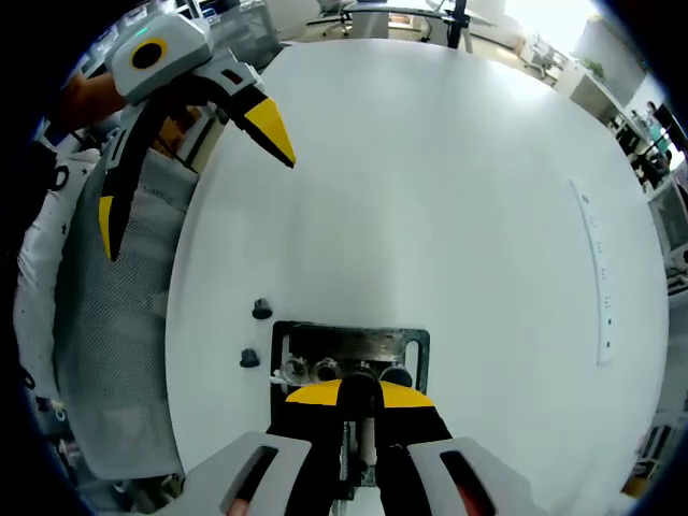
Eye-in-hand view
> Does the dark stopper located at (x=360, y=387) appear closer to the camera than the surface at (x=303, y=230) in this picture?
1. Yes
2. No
1
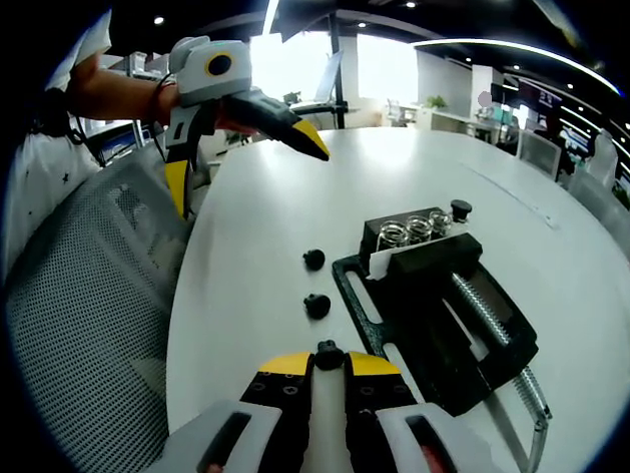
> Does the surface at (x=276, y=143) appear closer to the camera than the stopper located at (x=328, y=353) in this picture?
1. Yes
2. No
2
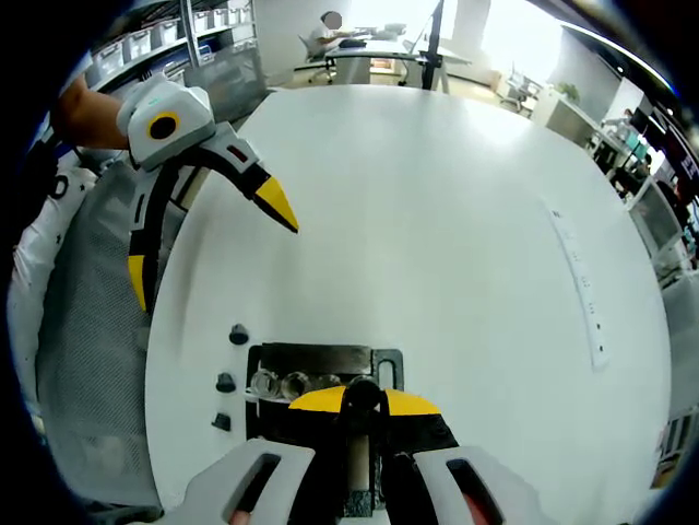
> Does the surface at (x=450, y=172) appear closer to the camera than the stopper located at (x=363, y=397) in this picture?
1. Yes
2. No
2
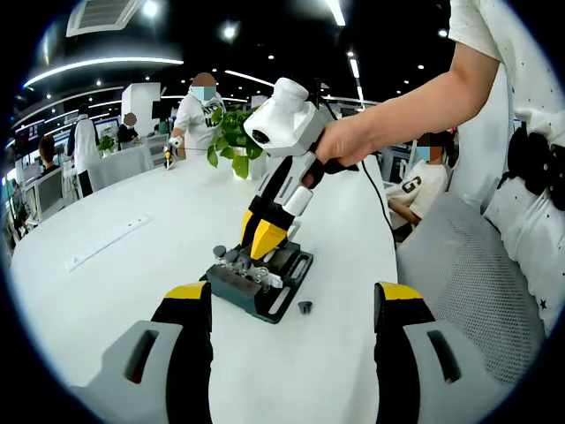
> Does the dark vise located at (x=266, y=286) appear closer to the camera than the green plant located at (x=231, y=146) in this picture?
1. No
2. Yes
2
